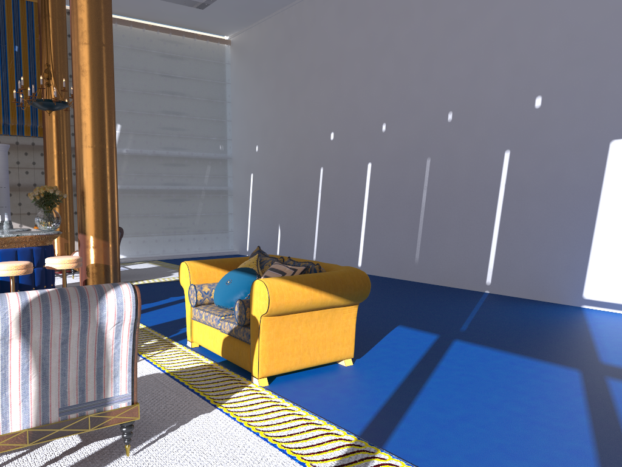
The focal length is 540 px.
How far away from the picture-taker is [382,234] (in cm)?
1008

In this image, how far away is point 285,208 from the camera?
12.7m

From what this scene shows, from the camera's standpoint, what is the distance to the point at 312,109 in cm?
1166

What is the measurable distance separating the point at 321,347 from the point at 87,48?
16.0ft

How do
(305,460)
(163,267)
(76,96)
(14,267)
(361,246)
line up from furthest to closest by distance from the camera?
(163,267), (361,246), (76,96), (14,267), (305,460)

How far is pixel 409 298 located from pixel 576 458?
16.1 feet

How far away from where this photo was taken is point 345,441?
3.15 meters

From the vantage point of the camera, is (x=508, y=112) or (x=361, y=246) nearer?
(x=508, y=112)

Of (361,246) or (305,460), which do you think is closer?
(305,460)

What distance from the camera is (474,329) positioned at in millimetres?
5919

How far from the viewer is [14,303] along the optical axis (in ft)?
8.02

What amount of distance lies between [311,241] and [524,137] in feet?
18.0

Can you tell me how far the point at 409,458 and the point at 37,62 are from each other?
1217 cm

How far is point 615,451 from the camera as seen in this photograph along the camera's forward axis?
3016 millimetres

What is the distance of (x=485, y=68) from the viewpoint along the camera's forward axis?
320 inches

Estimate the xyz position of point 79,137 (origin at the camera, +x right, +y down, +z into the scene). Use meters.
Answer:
(-3.04, -1.27, 6.75)

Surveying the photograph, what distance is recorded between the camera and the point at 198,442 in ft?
10.3

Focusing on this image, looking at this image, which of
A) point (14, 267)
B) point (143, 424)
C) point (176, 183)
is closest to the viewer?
point (143, 424)

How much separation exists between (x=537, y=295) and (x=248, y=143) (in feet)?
28.6

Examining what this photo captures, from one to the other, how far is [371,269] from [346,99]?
3422 millimetres

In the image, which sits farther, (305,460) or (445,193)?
(445,193)

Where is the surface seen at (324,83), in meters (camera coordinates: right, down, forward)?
(0.04, -3.26, 11.28)

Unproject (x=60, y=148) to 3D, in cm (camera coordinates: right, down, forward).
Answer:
(-517, -180, 1063)
